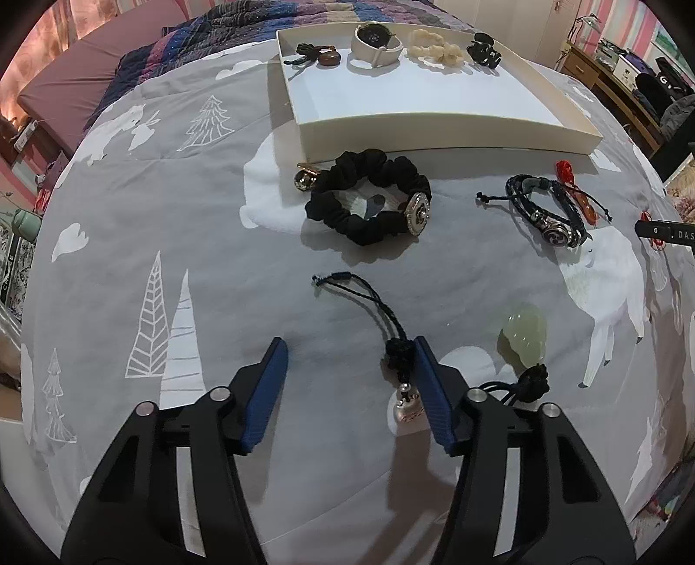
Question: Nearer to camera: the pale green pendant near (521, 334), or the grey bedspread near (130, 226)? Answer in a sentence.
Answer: Between the pale green pendant near (521, 334) and the grey bedspread near (130, 226), the lens is nearest to the pale green pendant.

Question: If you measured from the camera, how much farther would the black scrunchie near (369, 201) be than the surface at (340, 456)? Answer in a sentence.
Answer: The distance from the camera to the black scrunchie near (369, 201) minus the distance to the surface at (340, 456) comes out to 4.8 centimetres.

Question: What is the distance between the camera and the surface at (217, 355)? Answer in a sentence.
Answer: The surface at (217, 355) appears at a camera distance of 12.0 centimetres.

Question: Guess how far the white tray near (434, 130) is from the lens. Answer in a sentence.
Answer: The white tray near (434, 130) has a depth from the camera of 15.2 centimetres.

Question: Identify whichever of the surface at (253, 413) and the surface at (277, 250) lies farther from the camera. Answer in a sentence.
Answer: Ranking the surface at (253, 413) and the surface at (277, 250) by depth, the farther comes out as the surface at (277, 250).

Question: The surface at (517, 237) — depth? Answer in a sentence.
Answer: The image puts the surface at (517, 237) at a depth of 14.7 centimetres.

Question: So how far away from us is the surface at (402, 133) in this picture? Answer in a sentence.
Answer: The surface at (402, 133) has a depth from the camera of 15.1 centimetres.

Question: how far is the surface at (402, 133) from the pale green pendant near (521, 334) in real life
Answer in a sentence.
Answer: The real-world distance between the pale green pendant near (521, 334) and the surface at (402, 133) is approximately 13.8 centimetres.

